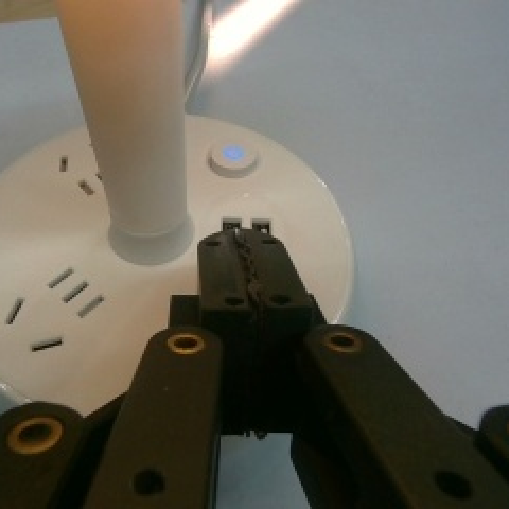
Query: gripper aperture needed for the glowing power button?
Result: My estimate is 1.4 centimeters.
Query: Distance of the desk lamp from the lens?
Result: The desk lamp sits about 12.9 centimeters away.
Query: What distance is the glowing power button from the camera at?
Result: 15.0 centimeters from the camera.
